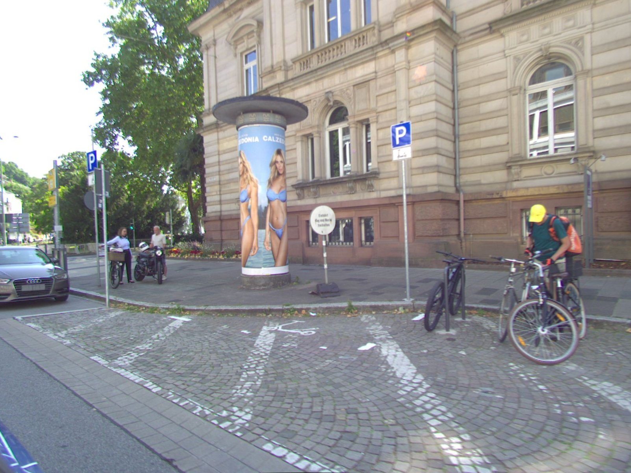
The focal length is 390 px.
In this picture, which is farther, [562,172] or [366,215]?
[366,215]

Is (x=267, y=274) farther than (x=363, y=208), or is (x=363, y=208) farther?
(x=363, y=208)

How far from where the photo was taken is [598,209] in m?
9.72

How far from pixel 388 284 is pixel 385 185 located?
417 centimetres

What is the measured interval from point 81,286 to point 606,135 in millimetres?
14782

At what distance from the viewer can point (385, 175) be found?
1203cm

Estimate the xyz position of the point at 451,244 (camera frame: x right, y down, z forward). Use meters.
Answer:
(3.81, 0.21, 11.12)

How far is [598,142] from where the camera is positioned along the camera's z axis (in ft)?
32.0

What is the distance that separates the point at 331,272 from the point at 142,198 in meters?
39.2

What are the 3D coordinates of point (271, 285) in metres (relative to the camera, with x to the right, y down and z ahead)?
(-1.04, 1.14, 9.34)

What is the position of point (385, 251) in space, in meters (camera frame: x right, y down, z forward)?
(2.14, 0.44, 12.05)

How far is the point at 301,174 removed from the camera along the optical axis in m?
14.4

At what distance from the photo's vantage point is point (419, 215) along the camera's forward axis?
37.5 feet

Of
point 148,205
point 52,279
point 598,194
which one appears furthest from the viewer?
point 148,205

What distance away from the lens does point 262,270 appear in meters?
9.37

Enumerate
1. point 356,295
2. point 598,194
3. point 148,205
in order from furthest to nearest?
point 148,205, point 598,194, point 356,295

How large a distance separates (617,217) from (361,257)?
6670 mm

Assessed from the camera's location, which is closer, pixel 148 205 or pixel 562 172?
pixel 562 172

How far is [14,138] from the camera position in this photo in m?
40.8

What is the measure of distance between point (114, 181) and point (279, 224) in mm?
43935

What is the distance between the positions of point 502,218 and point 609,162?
2710mm

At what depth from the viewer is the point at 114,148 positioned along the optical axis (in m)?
29.6

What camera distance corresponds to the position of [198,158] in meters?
21.9
